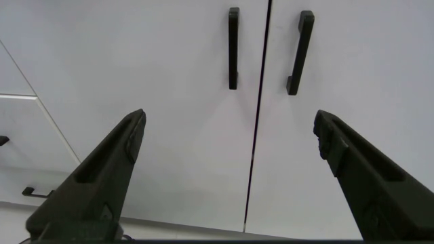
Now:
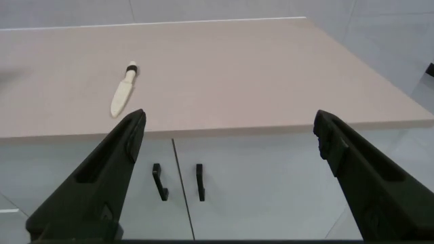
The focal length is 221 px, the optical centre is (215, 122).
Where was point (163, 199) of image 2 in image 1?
[230, 88]
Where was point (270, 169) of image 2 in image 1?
[420, 45]
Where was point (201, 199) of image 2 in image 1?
[289, 95]
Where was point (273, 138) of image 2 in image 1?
out of view
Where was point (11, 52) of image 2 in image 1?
out of view
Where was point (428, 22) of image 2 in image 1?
out of view
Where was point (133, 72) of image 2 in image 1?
out of view
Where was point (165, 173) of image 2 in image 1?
[240, 43]
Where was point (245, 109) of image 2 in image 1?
out of view
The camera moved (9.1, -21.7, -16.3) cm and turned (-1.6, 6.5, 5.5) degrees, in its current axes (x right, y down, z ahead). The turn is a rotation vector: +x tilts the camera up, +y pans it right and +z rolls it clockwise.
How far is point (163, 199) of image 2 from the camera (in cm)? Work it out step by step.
Match in image 1: (230, 88)
Lens distortion: small
With the camera's turn undone = (230, 88) rotated by (1.6, -6.5, -5.5) degrees = (201, 82)
Parallax in y = 82 - 199 = -117 px
Pixels from centre = 82 - 122 = -40 px
Depth = (focal length * move down - pixels from centre * move ahead) / parallax = (221 * (-21.7) - (-40) * (-16.3)) / (-117) = (-4795.7 - 652) / (-117) = -5447.7 / (-117) = 46.6 cm
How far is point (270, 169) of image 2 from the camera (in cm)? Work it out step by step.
Match in image 1: (420, 45)
Lens distortion: small
With the camera's turn undone = (420, 45) rotated by (1.6, -6.5, -5.5) degrees = (372, 28)
Parallax in y = 28 - 169 = -141 px
Pixels from centre = 28 - 122 = -94 px
Depth = (focal length * move down - pixels from centre * move ahead) / parallax = (221 * (-21.7) - (-94) * (-16.3)) / (-141) = (-4795.7 - 1532.2) / (-141) = -6327.9 / (-141) = 44.9 cm
